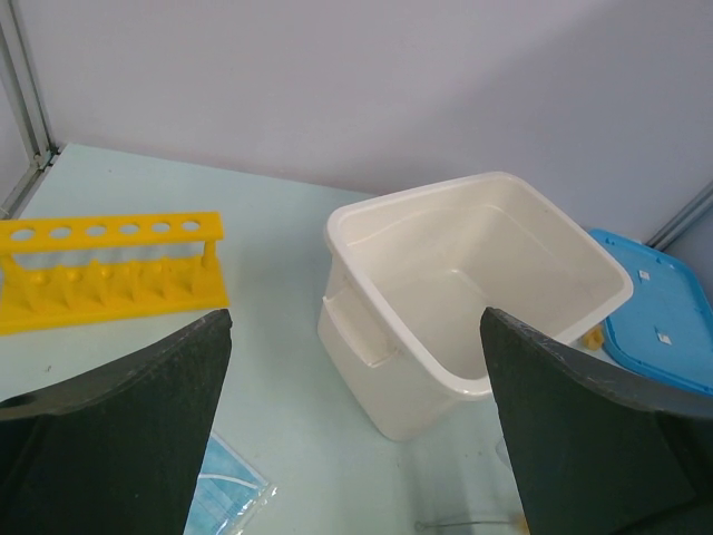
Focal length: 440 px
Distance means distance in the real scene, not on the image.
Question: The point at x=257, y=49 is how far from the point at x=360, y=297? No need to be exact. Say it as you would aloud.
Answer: Forty centimetres.

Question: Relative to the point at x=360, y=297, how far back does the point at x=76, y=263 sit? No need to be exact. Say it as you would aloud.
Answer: Thirteen centimetres.

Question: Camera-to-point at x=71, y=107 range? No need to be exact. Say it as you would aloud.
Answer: Sixty-two centimetres.

